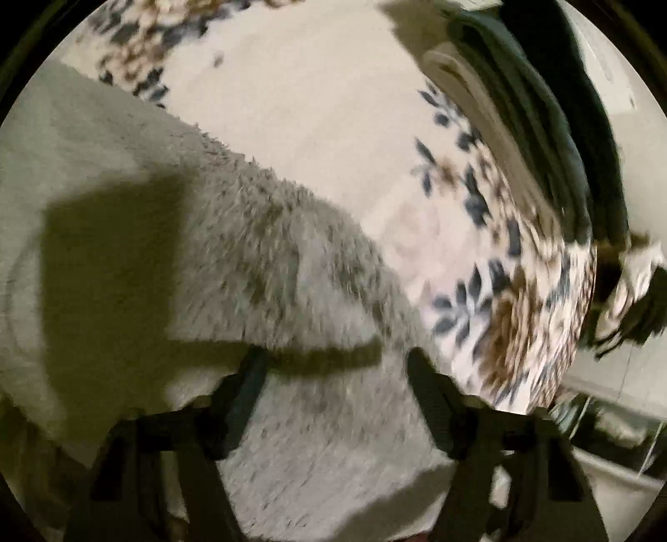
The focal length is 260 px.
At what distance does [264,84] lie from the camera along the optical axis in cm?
12.1

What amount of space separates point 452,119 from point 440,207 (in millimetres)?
95

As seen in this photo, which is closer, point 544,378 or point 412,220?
point 412,220

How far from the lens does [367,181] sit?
6.06 inches

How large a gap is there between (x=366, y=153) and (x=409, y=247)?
0.235 feet

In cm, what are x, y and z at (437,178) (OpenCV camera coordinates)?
(7.9, -8.1, 17.6)

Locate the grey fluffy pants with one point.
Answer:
(258, 267)

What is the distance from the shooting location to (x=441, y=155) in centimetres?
17.6

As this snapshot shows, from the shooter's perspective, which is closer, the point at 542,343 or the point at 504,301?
the point at 504,301

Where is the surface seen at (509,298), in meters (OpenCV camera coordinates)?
(0.191, 0.018, 0.234)

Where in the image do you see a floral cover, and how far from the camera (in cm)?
[300,109], 13.2 cm

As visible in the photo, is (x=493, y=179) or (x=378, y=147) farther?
(x=493, y=179)

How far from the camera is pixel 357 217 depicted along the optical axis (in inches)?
6.09

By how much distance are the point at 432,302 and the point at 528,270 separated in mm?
175

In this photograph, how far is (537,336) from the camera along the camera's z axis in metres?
0.280

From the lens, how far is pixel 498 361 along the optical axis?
0.242 m

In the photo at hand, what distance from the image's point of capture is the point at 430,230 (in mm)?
178

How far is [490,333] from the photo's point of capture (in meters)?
0.227

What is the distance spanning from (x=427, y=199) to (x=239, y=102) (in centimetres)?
14.6
